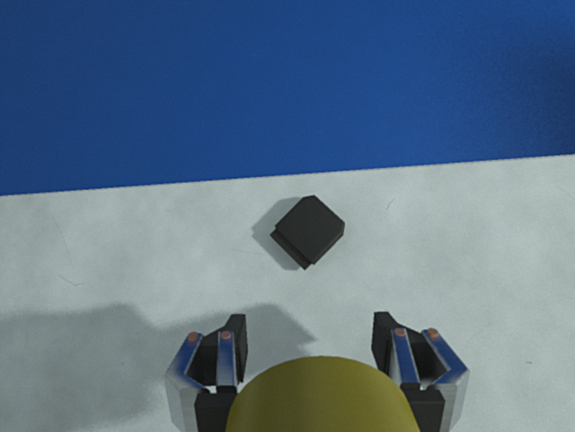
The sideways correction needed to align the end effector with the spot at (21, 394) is 0.19 metres to the left.
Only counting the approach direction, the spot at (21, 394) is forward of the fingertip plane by 0.03 metres.
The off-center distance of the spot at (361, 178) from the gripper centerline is 0.04 metres to the right.
